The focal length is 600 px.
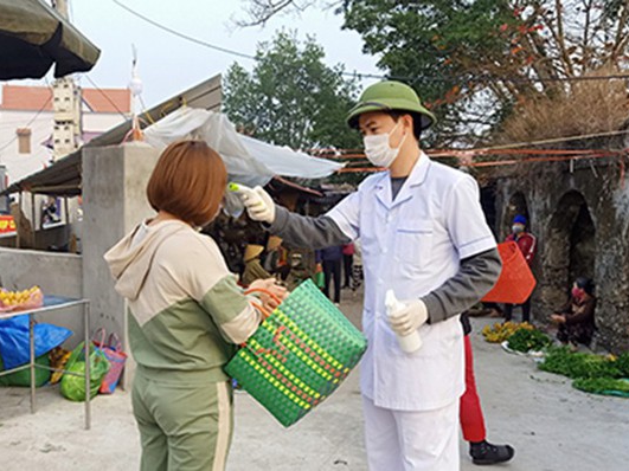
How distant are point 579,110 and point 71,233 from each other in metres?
10.8

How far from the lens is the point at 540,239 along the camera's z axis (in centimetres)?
943

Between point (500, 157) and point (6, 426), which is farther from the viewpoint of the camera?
point (500, 157)

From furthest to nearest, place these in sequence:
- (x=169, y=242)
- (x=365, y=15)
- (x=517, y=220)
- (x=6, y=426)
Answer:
1. (x=365, y=15)
2. (x=517, y=220)
3. (x=6, y=426)
4. (x=169, y=242)

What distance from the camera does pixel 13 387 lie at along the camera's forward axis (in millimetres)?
5204

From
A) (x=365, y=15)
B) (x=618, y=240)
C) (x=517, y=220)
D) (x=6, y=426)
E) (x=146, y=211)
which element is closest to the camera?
(x=6, y=426)

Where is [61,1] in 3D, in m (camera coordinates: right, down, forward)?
(-2.84, -2.62, 6.64)

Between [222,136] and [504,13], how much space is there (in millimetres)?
5750

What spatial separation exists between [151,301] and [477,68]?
9.81 meters

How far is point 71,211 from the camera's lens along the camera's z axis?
17.8m

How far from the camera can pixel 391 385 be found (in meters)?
2.19

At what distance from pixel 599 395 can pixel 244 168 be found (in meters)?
4.59

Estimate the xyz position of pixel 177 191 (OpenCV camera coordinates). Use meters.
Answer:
(-0.46, -0.15, 1.98)

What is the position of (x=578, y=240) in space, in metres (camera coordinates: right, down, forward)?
(4.04, 0.08, 9.35)

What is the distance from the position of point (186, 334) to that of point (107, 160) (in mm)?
3788

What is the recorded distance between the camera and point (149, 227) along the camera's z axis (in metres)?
2.04

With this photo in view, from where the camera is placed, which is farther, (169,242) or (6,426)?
(6,426)

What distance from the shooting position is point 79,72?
3389 mm

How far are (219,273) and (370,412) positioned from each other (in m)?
0.87

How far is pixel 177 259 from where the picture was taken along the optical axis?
1.94 m

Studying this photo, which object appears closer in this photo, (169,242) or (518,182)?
(169,242)

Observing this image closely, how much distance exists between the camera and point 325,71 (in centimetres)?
3062

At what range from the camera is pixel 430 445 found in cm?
216
